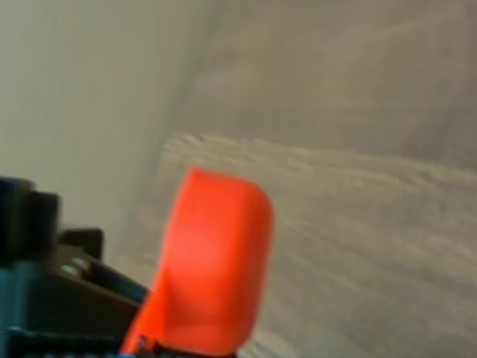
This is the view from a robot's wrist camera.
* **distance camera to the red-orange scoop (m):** 0.176
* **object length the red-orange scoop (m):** 0.058
